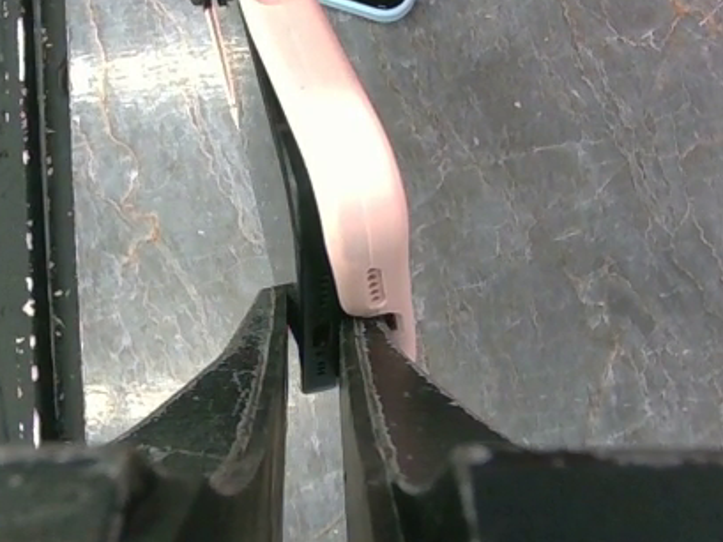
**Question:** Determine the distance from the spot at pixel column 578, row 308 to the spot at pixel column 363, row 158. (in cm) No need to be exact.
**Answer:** 27cm

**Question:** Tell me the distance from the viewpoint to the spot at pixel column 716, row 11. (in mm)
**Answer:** 356mm

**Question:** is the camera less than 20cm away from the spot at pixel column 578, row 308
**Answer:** no

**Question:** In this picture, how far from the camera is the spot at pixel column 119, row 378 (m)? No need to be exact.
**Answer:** 0.37m

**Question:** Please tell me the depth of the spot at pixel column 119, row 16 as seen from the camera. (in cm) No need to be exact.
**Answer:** 37cm

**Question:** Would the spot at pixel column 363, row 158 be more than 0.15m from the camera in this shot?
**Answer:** no

